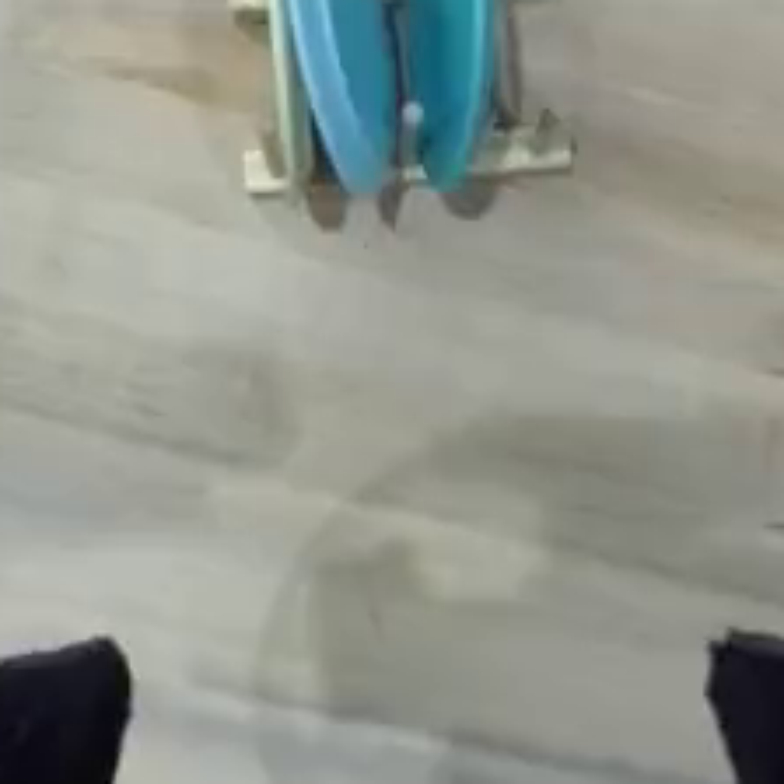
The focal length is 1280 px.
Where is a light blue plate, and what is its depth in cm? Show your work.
Position in the image: (344, 33)
Opposite edges: (304, 86), (394, 71)
Span in pixels = sqrt((394 - 304)**2 + (86 - 71)**2) = 91 px
Actual span ~ 3.0 cm
Depth = focal length * actual span / span in pixels = 1280 * 3.0 / 91 = 42.2 cm
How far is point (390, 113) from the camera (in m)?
0.415
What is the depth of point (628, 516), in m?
0.524
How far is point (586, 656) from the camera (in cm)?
52.8
